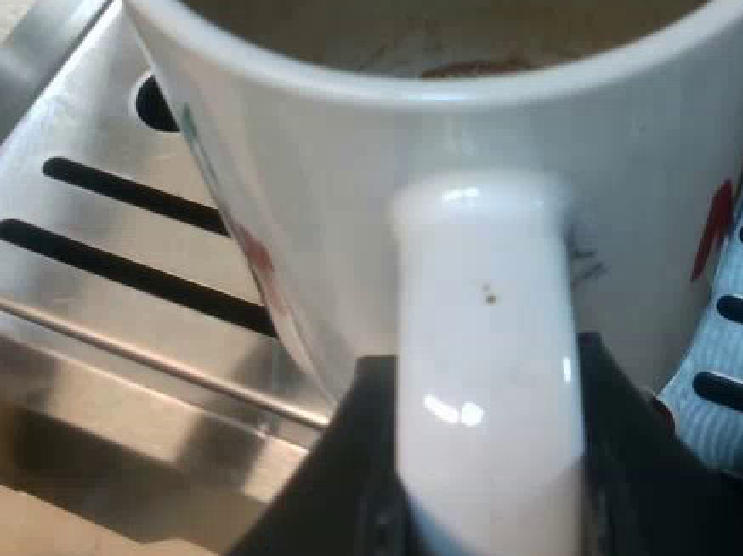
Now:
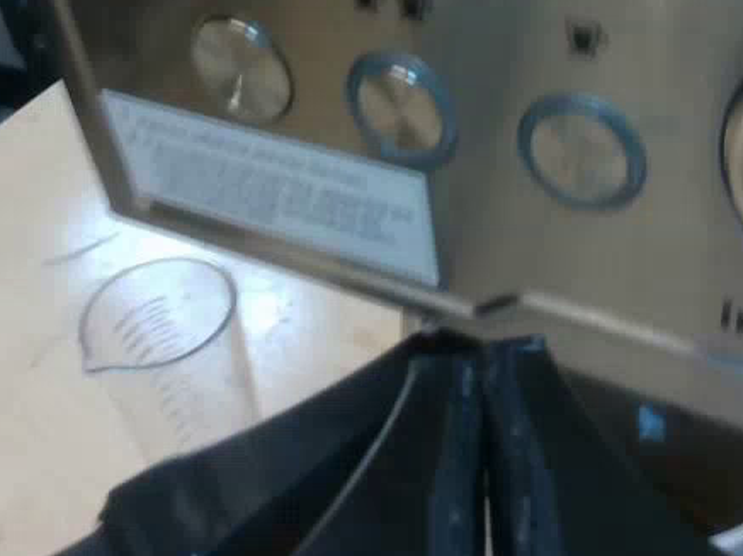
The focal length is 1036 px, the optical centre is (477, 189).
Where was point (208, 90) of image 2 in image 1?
out of view
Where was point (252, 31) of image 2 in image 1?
out of view
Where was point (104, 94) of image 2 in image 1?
out of view
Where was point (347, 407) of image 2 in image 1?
out of view
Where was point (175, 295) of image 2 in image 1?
out of view
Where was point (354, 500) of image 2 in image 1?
on the gripper
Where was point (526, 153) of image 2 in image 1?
out of view
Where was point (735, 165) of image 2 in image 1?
out of view
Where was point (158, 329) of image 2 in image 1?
out of view
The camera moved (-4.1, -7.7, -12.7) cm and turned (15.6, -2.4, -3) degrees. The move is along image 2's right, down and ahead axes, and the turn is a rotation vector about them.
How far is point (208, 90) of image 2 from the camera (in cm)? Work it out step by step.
Match in image 1: out of view, so can't triangulate
Depth by eye ≈ 18.2 cm
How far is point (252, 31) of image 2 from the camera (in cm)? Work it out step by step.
Match in image 1: out of view, so can't triangulate
Depth by eye ≈ 16.8 cm
